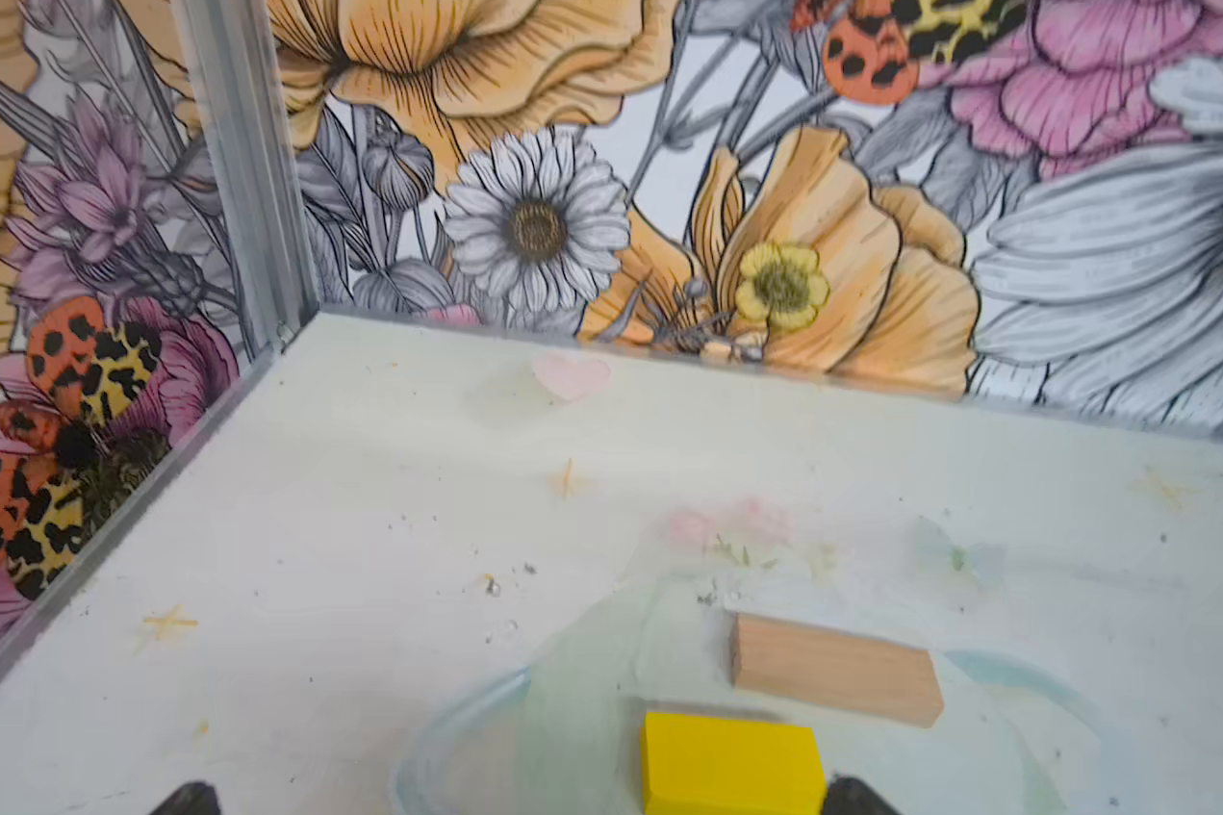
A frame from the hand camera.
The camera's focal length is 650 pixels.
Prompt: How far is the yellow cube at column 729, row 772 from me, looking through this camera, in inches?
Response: The camera is 8.8 in from the yellow cube at column 729, row 772.

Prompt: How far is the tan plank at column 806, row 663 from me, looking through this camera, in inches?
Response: The camera is 10.1 in from the tan plank at column 806, row 663.

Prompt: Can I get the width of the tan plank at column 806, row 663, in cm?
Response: Around 2.8 cm, I'd say.

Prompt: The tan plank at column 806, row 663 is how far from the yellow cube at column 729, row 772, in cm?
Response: Somewhere around 5.9 cm.

